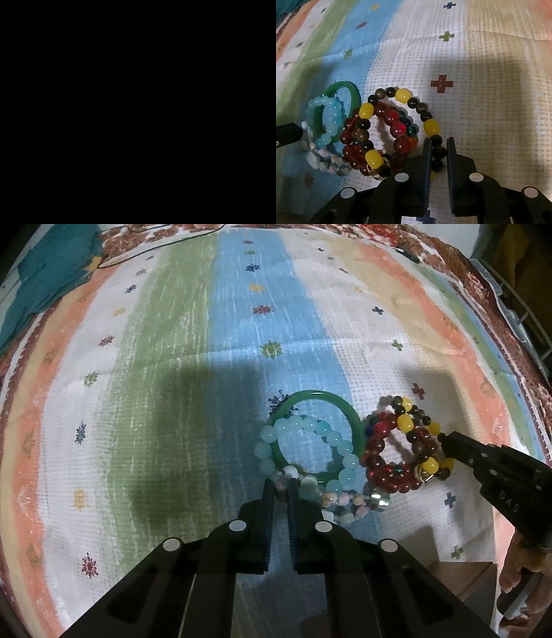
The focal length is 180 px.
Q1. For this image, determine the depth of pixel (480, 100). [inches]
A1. 5.4

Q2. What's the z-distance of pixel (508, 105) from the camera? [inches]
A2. 5.0

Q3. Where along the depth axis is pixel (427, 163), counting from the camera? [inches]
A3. 3.7

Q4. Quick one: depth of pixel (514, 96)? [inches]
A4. 5.0

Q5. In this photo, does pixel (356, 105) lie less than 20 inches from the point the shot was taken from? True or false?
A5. true

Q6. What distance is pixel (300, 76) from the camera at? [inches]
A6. 10.0

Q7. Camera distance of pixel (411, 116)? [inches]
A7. 5.9

